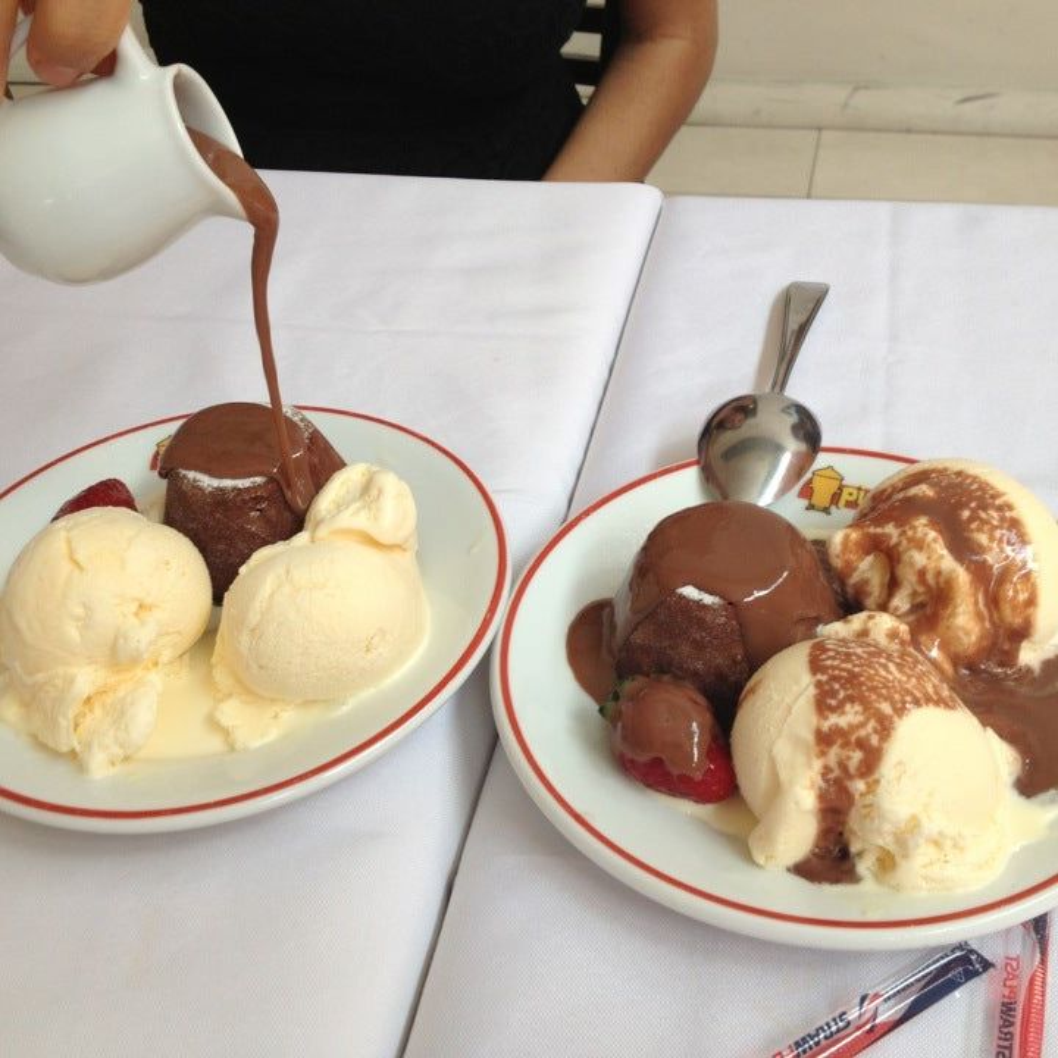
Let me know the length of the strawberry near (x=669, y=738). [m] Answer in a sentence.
Along its longest axis, the strawberry near (x=669, y=738) measures 0.039 m.
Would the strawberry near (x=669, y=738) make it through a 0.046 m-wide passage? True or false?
true
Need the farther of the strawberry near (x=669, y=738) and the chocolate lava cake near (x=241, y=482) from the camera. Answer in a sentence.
Of the strawberry near (x=669, y=738) and the chocolate lava cake near (x=241, y=482), the one sitting further away is the chocolate lava cake.
